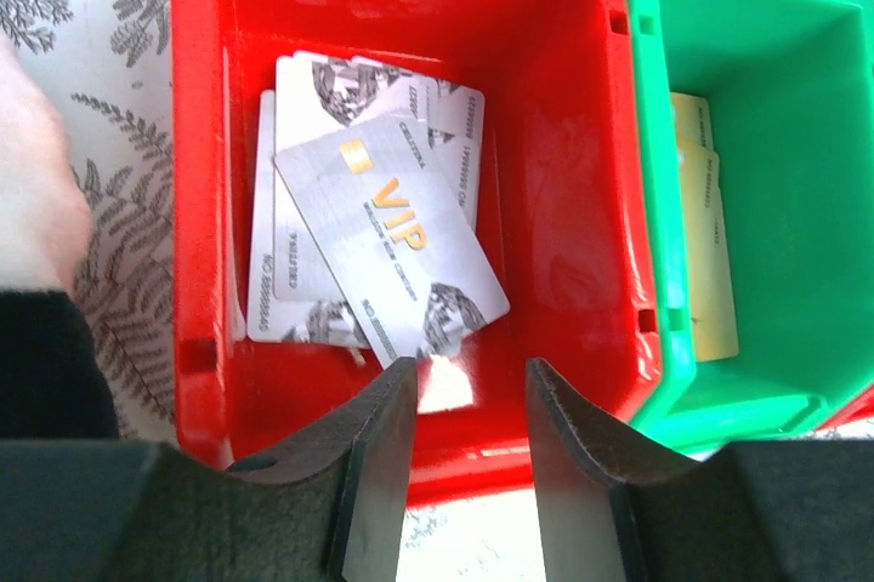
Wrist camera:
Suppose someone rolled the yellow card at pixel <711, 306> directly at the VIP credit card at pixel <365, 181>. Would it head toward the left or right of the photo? left
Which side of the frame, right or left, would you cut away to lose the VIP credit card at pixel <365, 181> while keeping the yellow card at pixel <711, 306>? left
